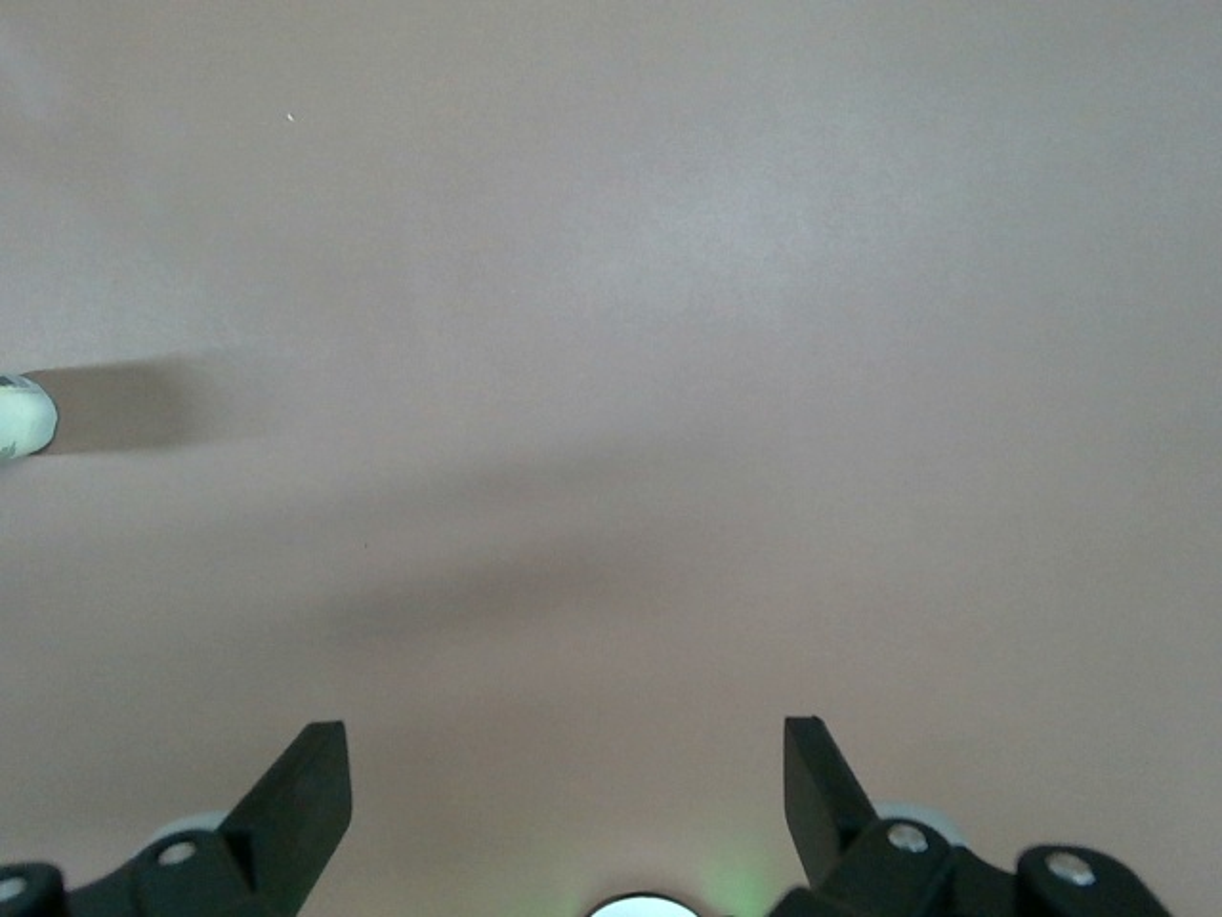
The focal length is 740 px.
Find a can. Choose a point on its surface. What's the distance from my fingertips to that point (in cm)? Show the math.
Where the fingertips would meet: pixel (567, 730), depth ≈ 16.4 cm
Can: pixel (18, 415), depth ≈ 60.5 cm
Forward = object depth - fingertip depth = 60.5 - 16.4 = 44.1 cm
Right of the fingertips ≈ -48.4 cm
Down from the fingertips ≈ -9.8 cm
Total distance = √(forward² + right² + down²) = √(44.1² + (-48.4)² + (-9.8)²) = 66.2 cm
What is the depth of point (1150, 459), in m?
0.627
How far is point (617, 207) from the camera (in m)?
0.605
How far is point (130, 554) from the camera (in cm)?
67.5
